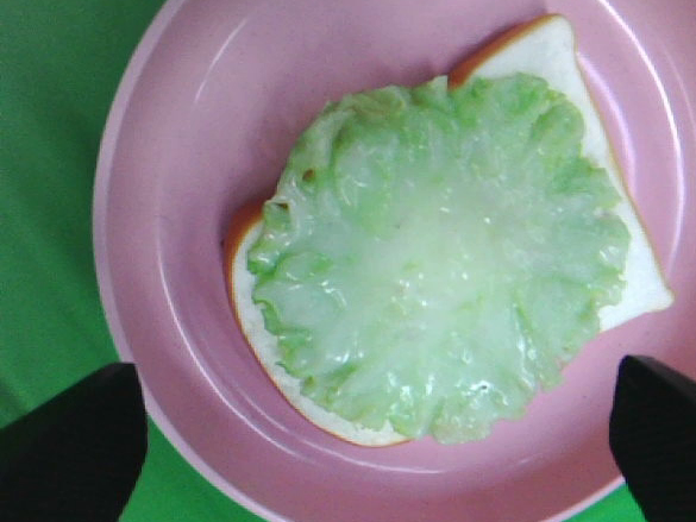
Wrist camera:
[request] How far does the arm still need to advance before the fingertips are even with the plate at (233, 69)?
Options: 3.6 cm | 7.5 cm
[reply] 7.5 cm
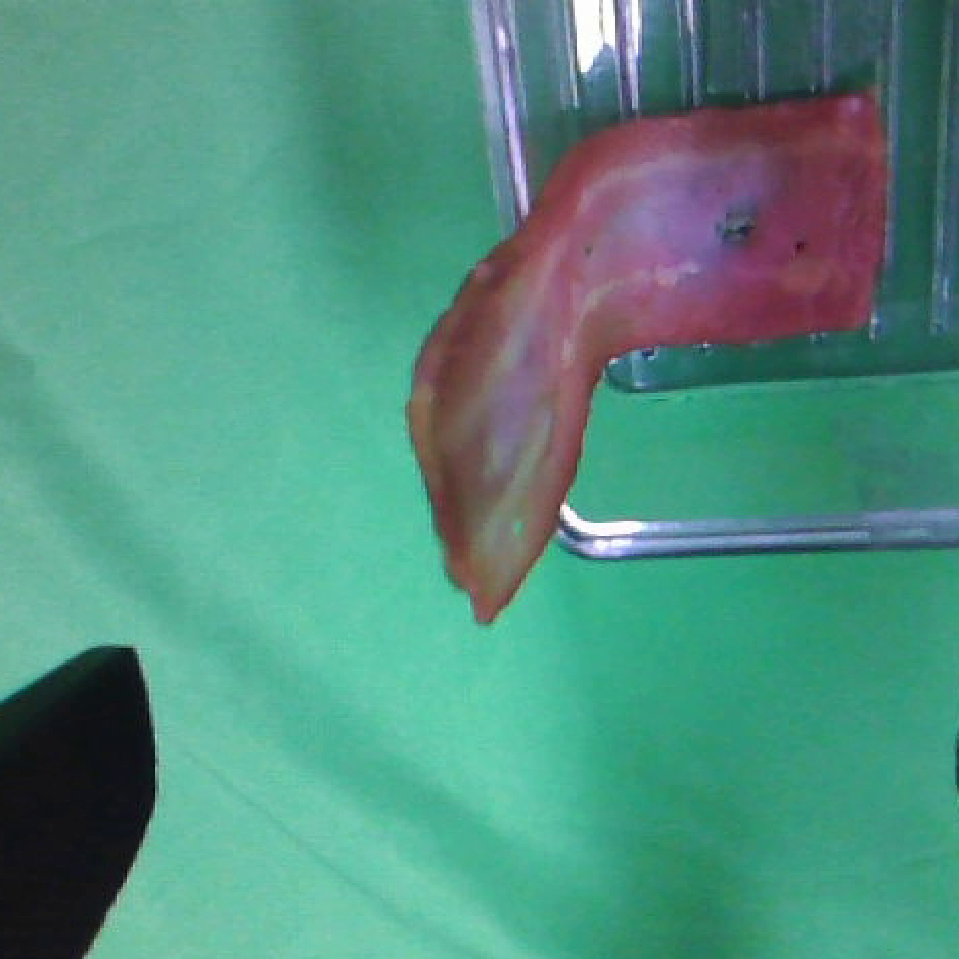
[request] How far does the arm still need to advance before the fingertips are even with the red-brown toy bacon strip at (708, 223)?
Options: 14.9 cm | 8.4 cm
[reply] 8.4 cm
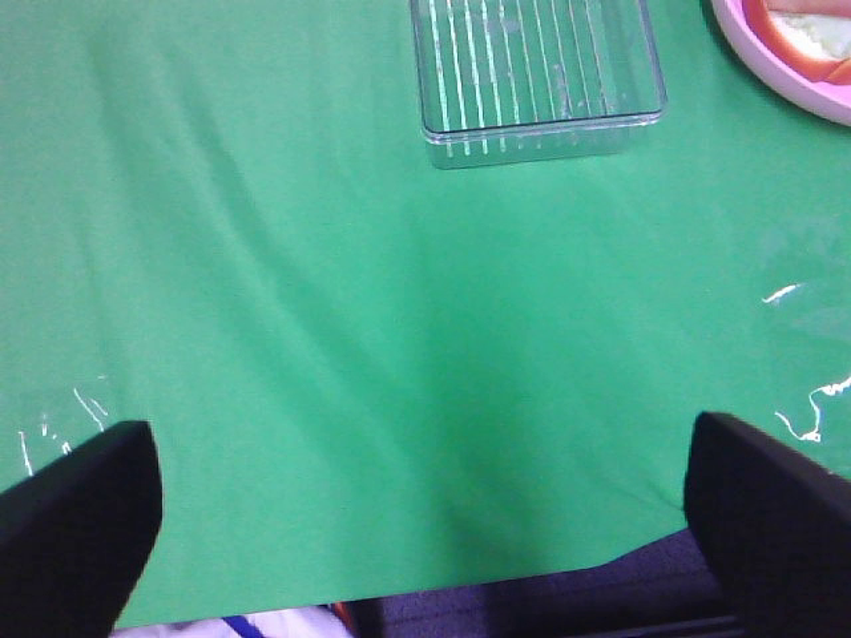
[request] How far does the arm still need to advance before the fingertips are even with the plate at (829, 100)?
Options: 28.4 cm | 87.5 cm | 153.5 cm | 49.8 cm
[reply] 28.4 cm
